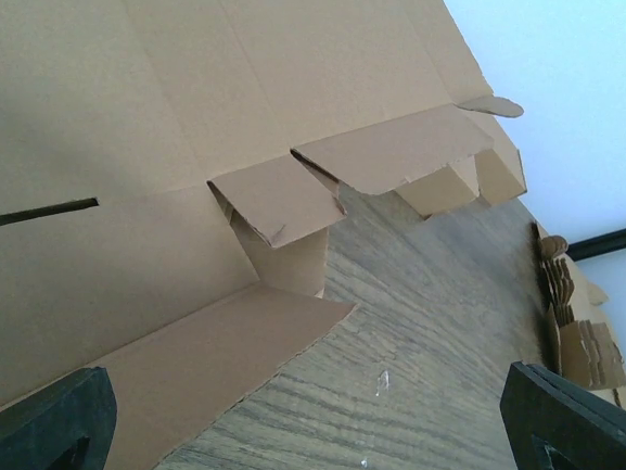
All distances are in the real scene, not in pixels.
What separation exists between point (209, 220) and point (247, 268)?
33mm

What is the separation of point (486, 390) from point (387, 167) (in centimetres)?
28.0

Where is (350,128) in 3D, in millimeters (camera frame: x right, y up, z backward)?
(26, 73, -292)

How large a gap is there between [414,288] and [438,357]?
64mm

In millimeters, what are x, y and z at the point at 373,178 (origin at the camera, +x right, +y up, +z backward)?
(37, 34, -258)

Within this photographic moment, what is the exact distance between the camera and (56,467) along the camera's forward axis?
79 millimetres

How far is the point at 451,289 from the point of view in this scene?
1.462ft

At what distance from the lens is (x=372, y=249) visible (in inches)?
14.20

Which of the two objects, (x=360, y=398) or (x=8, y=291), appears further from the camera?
(x=360, y=398)

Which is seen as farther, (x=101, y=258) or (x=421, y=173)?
(x=421, y=173)

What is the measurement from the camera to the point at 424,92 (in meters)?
0.34

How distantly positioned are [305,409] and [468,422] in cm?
20.2

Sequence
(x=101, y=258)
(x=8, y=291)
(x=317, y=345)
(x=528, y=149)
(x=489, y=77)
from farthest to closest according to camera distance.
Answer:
(x=528, y=149) > (x=489, y=77) > (x=317, y=345) > (x=101, y=258) > (x=8, y=291)

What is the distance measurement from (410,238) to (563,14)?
388 mm

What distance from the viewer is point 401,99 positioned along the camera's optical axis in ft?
1.07

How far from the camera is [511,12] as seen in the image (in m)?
0.55

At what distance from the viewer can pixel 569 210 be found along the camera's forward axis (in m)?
0.85

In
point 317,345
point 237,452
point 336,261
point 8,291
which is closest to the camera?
point 8,291

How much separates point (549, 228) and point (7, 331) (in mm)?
971

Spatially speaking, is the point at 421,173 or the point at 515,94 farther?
the point at 515,94

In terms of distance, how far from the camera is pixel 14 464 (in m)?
0.06

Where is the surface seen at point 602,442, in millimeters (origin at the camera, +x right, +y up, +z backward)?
(44, -31, -64)

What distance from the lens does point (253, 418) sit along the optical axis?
0.22m
